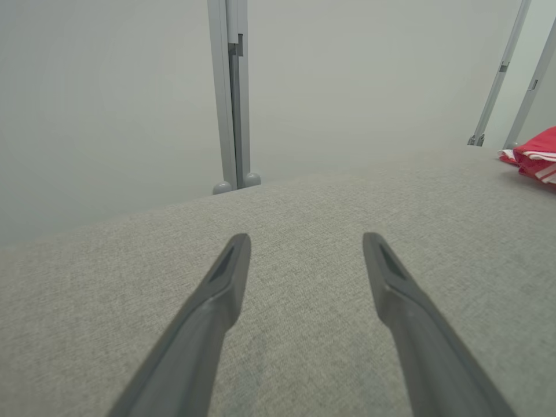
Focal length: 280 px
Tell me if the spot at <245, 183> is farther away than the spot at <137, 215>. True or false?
True
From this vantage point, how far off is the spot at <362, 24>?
605 millimetres
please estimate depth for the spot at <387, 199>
271 millimetres
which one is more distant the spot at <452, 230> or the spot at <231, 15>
The spot at <231, 15>
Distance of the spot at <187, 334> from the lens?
66 millimetres
